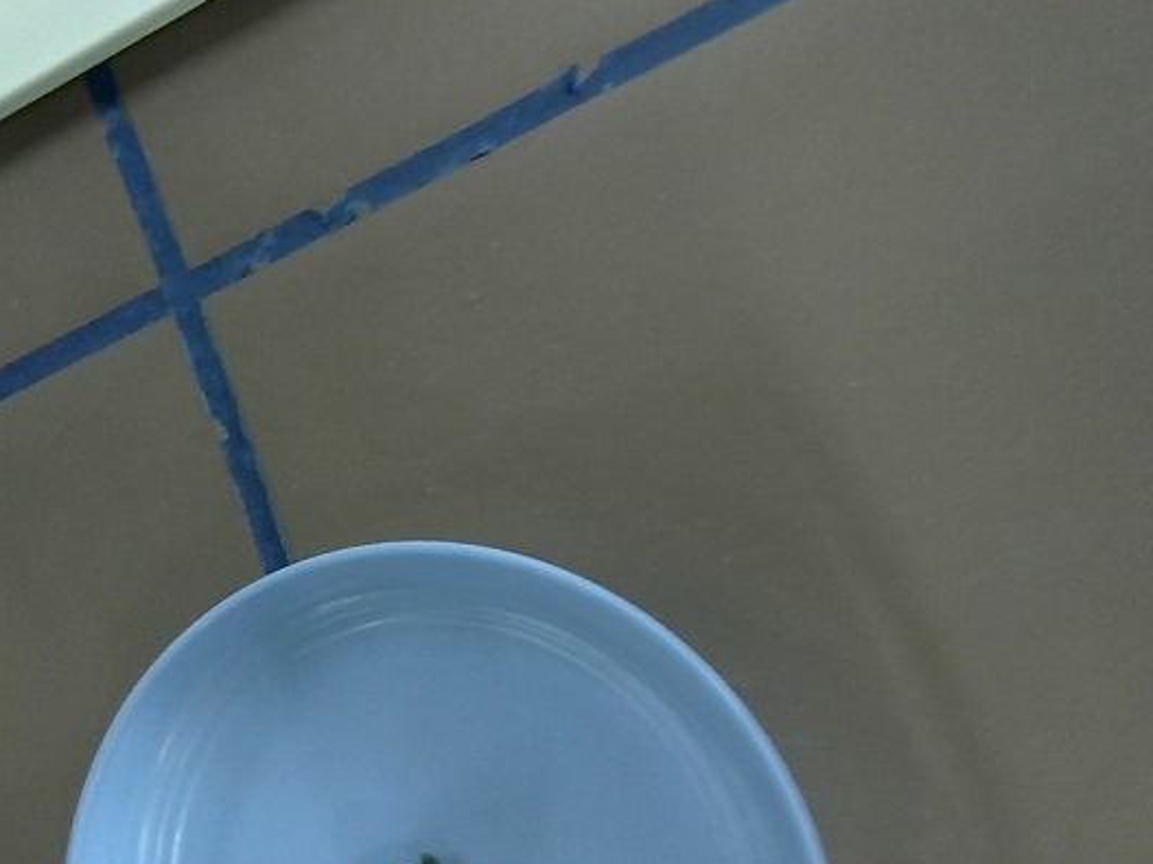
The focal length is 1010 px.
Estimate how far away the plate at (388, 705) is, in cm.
23.6
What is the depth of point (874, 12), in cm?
24.2
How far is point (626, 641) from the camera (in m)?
0.23
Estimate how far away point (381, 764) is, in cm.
25.0
